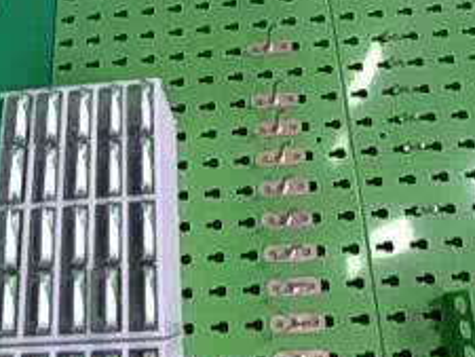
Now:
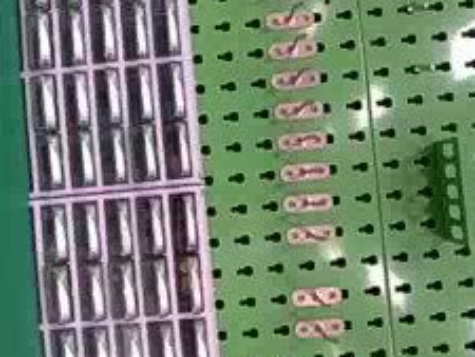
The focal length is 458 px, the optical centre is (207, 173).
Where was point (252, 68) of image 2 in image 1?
[240, 206]
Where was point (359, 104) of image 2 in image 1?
[357, 248]
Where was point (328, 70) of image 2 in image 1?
[321, 210]
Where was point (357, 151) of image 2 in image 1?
[357, 300]
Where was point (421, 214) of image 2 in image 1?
out of view
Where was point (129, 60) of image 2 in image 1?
[100, 197]
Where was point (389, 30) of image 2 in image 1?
[386, 169]
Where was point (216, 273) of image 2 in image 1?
out of view
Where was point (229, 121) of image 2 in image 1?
[213, 262]
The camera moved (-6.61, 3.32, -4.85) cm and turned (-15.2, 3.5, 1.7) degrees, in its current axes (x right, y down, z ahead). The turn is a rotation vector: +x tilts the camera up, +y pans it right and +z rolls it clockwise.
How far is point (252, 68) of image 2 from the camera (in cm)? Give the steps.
Match in image 1: (240, 206)
Lens distortion: small
Corrected for the turn = (240, 206) rotated by (15.2, -3.5, -1.7) degrees = (211, 83)
Disparity in x = 211 − 252 = -41 px
Pixels from centre = 211 − 207 = 4 px
Depth = (focal length × move right − pixels from centre × move ahead) ÷ disparity = (458 × (-6.61) − 4 × (-4.85)) ÷ (-41) = (-3027.38 − (-19.4)) ÷ (-41) = -3007.98 ÷ (-41) = 73.4 cm
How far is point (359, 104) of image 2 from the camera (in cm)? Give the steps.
Match in image 1: (357, 248)
Lens distortion: small
Corrected for the turn = (357, 248) rotated by (15.2, -3.5, -1.7) degrees = (326, 121)
Disparity in x = 326 − 359 = -33 px
Pixels from centre = 326 − 207 = 119 px
Depth = (focal length × move right − pixels from centre × move ahead) ÷ disparity = (458 × (-6.61) − 119 × (-4.85)) ÷ (-33) = (-3027.38 − (-577.15)) ÷ (-33) = -2450.23 ÷ (-33) = 74.2 cm
